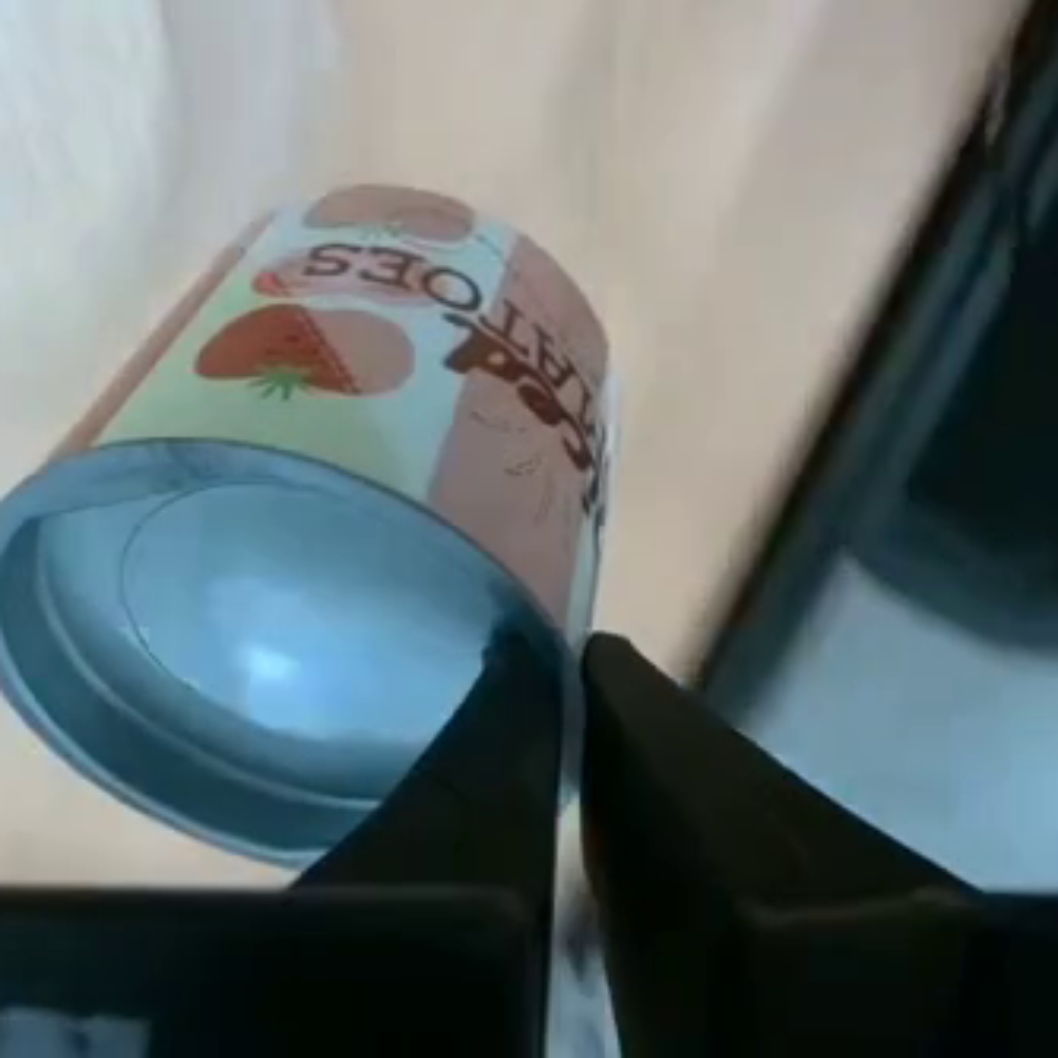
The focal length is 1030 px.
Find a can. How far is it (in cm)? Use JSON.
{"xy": [210, 644], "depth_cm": 12.1}
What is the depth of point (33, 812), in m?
0.24
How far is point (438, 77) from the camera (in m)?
0.21
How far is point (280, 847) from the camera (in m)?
0.12
